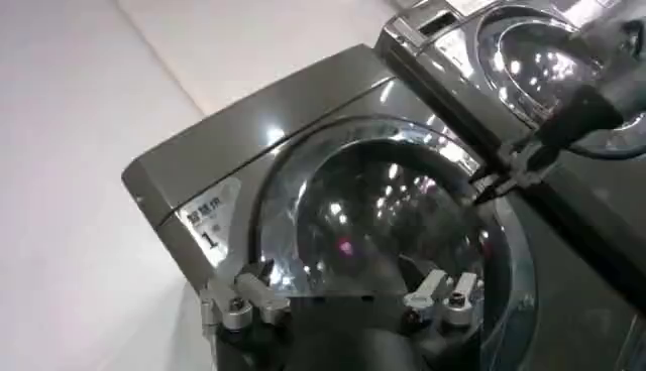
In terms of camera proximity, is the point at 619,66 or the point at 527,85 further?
the point at 527,85

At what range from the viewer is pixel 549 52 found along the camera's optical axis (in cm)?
108.8

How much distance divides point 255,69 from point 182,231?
1.260m

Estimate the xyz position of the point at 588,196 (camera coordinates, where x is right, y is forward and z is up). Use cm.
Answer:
(63.9, 78.7, -2.4)

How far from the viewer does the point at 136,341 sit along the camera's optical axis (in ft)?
3.571

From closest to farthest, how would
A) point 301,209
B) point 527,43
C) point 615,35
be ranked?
1. point 615,35
2. point 301,209
3. point 527,43

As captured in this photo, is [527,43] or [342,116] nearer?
[342,116]

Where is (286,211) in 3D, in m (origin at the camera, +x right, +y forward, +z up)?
(-0.064, 0.613, -0.047)

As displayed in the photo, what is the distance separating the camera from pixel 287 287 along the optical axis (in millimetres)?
577

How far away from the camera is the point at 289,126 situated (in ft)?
2.216

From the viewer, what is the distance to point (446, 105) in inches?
35.24

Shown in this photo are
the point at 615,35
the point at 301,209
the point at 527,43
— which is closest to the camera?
the point at 615,35

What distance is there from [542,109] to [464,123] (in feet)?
0.711

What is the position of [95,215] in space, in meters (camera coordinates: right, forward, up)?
(-0.834, 1.223, -0.109)

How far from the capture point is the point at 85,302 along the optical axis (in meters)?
1.103

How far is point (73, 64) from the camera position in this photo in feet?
4.797

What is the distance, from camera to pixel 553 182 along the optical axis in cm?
79.0

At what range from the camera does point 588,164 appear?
819 mm

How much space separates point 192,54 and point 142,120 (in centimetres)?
42.3

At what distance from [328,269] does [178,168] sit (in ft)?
1.111

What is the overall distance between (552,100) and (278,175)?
962mm

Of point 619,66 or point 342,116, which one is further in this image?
point 342,116

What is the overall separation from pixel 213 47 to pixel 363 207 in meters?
1.334
